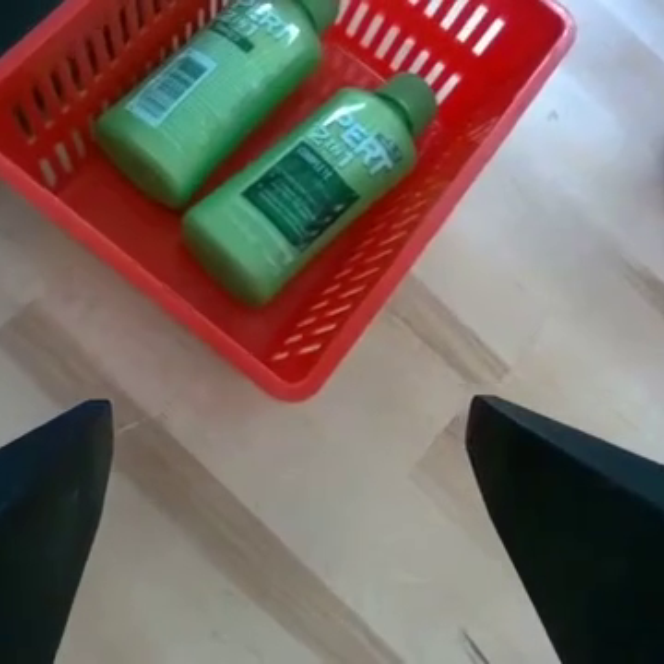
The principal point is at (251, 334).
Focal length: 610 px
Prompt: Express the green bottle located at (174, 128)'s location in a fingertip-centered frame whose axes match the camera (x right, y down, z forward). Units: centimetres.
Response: [-3.2, -8.0, 7.4]

